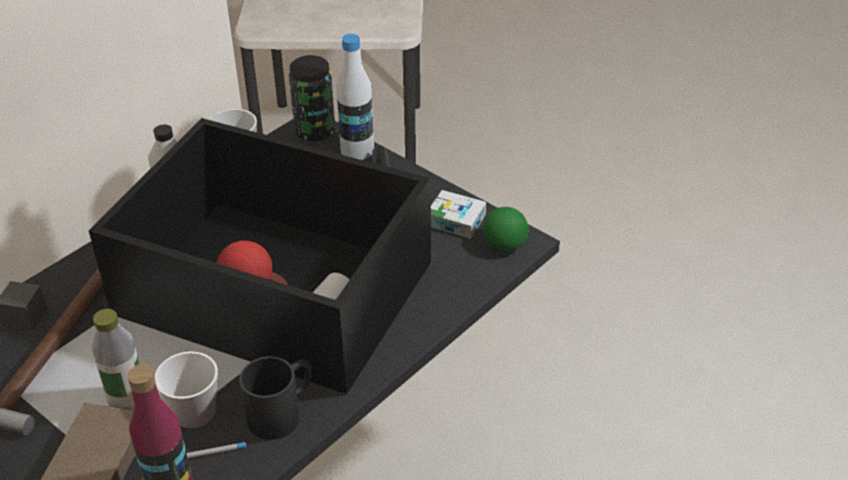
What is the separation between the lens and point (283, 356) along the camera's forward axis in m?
1.59

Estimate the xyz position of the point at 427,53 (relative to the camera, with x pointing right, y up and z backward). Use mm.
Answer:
(11, 564, -3400)

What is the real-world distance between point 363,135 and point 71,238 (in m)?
0.60

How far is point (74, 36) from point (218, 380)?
2.295 feet

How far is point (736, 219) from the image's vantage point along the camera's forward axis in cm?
280.8

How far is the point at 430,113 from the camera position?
3.16 metres

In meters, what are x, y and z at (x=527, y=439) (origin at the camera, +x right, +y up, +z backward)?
(0.211, -0.408, -2.296)

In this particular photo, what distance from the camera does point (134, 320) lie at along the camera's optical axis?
66.57 inches

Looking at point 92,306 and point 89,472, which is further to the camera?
point 92,306

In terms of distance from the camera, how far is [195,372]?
156.0 cm

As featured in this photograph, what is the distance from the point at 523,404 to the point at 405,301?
2.399 ft

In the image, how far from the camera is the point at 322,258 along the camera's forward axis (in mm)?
1795

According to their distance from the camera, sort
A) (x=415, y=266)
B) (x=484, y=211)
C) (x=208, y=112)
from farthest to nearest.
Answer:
1. (x=208, y=112)
2. (x=484, y=211)
3. (x=415, y=266)

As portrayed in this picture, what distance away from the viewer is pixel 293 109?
200.9 cm

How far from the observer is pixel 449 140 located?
3068 mm

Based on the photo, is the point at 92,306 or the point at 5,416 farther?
the point at 92,306

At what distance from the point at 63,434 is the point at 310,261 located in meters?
0.46

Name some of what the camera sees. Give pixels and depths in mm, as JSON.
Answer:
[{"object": "bottle", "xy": [354, 102], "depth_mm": 1916}, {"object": "mug", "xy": [276, 408], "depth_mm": 1490}]
